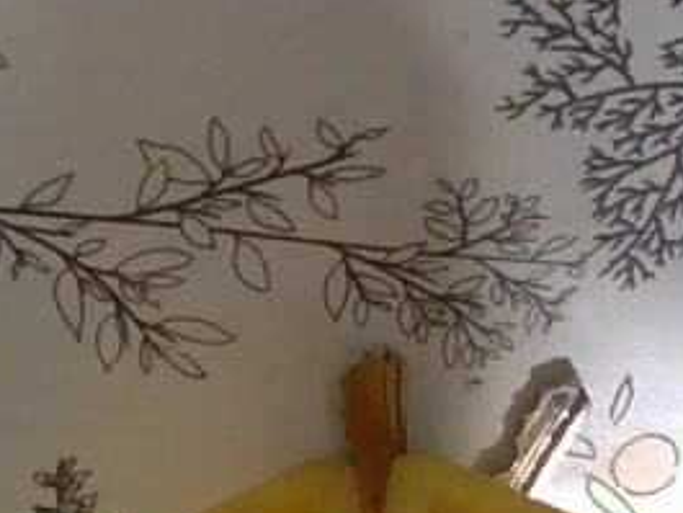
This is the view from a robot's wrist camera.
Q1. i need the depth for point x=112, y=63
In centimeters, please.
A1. 7.8

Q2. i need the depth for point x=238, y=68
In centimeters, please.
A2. 7.9

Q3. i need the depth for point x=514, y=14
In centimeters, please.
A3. 8.1

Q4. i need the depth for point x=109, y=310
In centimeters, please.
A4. 8.7

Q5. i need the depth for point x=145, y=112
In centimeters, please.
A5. 8.0

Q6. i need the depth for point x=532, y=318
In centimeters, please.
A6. 9.3

